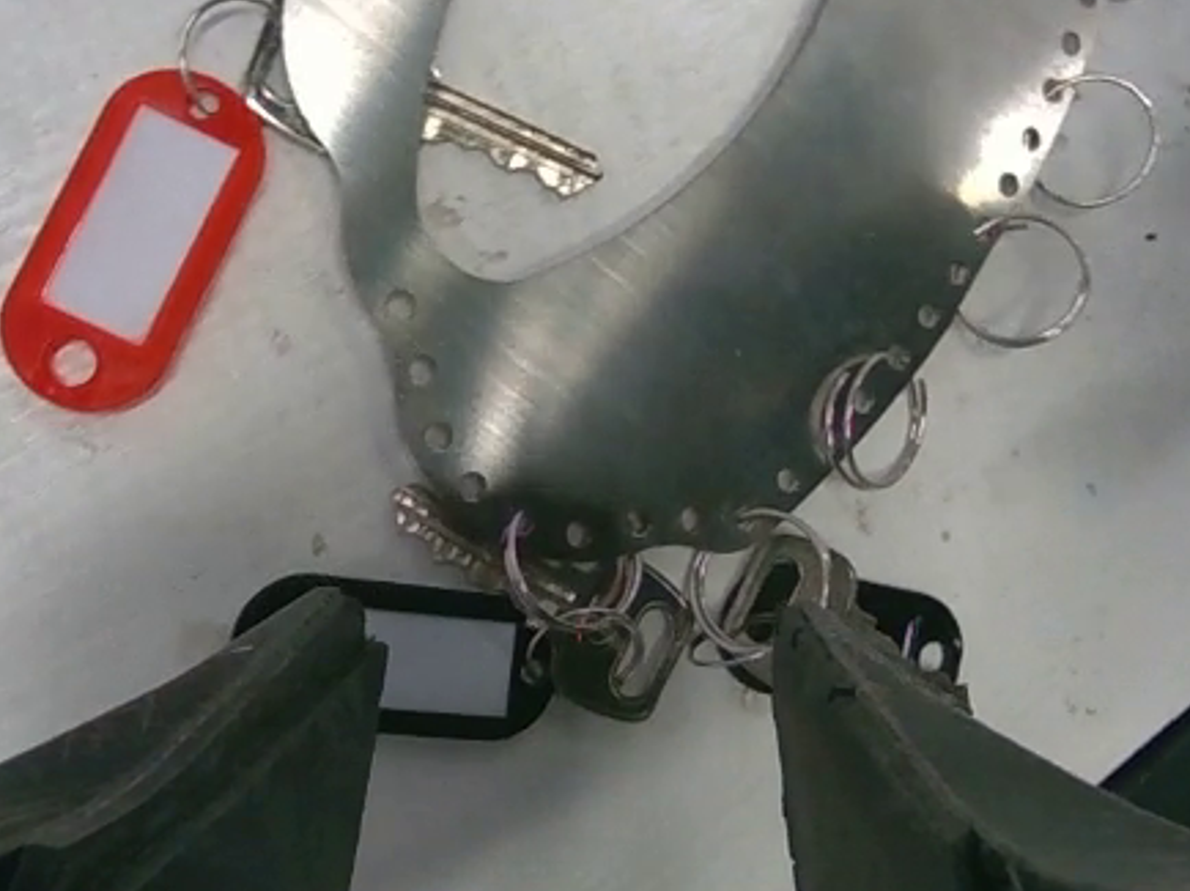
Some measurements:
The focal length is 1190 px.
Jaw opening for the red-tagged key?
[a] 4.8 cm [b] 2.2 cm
b
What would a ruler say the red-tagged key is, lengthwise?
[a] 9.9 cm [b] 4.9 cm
b
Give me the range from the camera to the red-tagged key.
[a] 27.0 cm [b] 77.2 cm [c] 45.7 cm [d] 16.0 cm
d
